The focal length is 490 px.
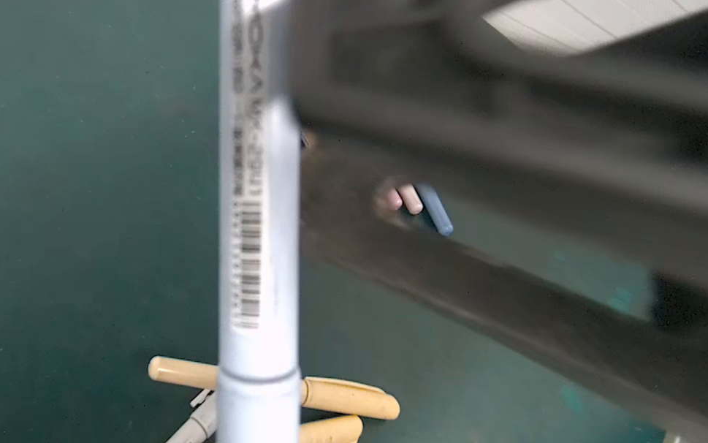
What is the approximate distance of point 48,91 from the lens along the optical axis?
0.30 meters

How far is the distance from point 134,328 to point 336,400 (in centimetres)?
11.2

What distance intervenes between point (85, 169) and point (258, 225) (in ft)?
0.86

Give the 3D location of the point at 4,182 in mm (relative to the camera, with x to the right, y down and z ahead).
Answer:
(-201, -22, 248)

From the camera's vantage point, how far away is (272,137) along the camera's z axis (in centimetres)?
6.5

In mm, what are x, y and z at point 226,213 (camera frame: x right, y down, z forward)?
(-18, -1, 66)

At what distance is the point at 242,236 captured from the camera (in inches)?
2.57

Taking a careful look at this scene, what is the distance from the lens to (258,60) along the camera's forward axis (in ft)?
0.21

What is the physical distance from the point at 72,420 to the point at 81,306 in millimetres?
56

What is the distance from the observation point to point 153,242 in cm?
27.2

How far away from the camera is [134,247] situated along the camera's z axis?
0.26 meters

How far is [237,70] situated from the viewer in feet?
0.21

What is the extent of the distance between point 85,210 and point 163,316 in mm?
78

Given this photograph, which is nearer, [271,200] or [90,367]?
[271,200]

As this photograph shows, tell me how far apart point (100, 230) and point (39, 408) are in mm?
99

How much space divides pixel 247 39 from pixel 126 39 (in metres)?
0.35

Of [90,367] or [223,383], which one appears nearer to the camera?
[223,383]

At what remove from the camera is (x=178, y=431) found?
0.21 m

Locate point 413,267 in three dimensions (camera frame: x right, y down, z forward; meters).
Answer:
(0.008, 0.007, 0.080)

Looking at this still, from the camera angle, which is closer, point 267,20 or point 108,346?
point 267,20

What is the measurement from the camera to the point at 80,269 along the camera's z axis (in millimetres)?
242
